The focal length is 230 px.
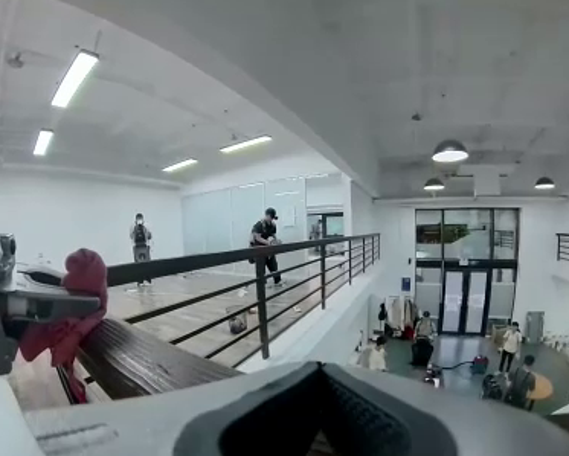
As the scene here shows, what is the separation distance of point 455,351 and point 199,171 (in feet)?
30.395

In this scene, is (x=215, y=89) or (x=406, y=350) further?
(x=406, y=350)

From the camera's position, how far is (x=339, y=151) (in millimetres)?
2994

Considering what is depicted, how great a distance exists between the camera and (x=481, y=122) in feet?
11.740

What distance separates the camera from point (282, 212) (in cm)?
524.2

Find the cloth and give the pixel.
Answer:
[78, 282]

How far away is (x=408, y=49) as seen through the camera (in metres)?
2.505

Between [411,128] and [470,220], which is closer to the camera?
[411,128]

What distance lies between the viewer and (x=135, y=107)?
398.8cm

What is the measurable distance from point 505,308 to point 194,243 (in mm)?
10062

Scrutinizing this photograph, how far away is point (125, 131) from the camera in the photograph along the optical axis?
486.9 centimetres

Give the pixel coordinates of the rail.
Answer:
(147, 360)

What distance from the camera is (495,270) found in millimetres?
5343

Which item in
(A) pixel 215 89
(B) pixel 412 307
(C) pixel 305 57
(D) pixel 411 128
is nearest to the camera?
(C) pixel 305 57

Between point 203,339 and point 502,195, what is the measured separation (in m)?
8.195

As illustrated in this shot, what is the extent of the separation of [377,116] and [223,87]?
117.02 inches

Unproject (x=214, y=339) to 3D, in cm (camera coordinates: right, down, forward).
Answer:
(-78.3, 117.5, 229.7)

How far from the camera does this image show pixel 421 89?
321.4 centimetres

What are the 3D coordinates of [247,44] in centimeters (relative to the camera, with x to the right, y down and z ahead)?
(-27.8, -121.4, 134.9)
